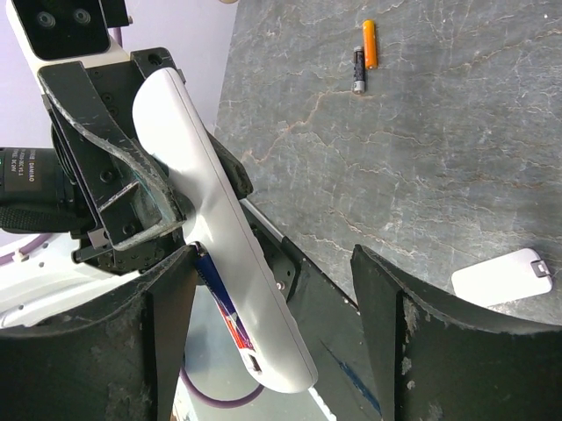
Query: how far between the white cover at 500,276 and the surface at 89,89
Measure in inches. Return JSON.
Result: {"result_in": 10.3}
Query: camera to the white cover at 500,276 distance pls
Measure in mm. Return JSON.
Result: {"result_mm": 216}
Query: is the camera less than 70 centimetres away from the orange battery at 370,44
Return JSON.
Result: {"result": true}
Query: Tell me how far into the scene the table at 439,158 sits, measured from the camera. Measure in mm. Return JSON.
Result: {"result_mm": 259}
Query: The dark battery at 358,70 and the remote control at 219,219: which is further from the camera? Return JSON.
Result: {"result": "dark battery"}
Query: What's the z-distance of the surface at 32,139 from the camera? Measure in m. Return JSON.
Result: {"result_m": 0.544}
